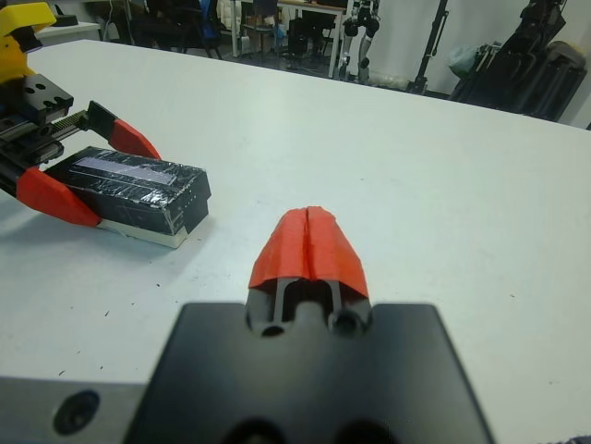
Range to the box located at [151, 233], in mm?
196 mm.
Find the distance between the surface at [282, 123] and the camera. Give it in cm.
39.7 cm.
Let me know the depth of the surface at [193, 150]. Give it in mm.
318 mm.
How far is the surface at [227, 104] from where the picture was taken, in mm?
435 mm.
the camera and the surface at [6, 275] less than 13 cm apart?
No.
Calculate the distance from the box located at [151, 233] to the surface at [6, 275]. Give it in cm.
9.2 cm.
